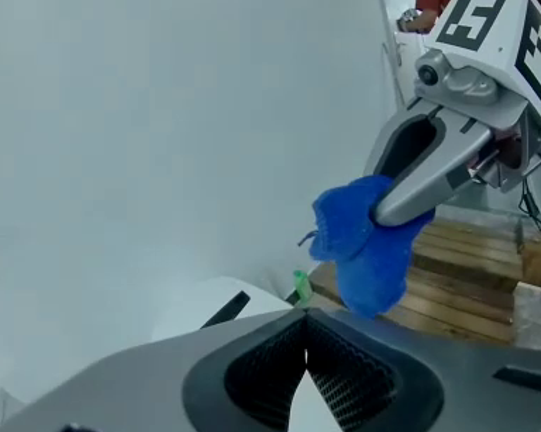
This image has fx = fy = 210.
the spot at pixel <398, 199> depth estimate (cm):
13
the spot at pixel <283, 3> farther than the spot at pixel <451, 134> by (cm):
60
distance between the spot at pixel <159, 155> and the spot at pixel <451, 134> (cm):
70
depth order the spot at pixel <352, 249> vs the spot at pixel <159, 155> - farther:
spot at pixel <159, 155>
